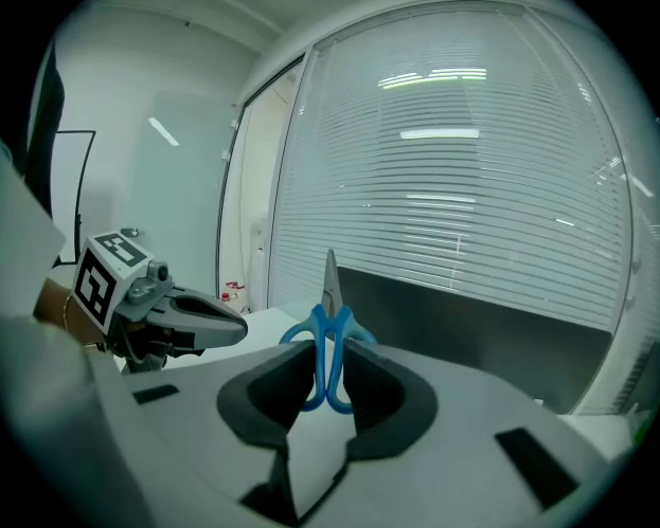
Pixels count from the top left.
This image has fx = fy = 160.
camera range to the spot at (407,205) (centimetres)	37
the spot at (475,274) depth estimate (centimetres)	29
camera depth of the spot at (344,257) (centimetres)	48
nearer the camera, the spot at (452,201) or the spot at (252,157)	spot at (452,201)
the spot at (425,216) range from camera (centimetres)	35
camera depth of the spot at (411,203) (centimetres)	36
distance from the spot at (411,203) to the spot at (425,216) (centimetres)	5
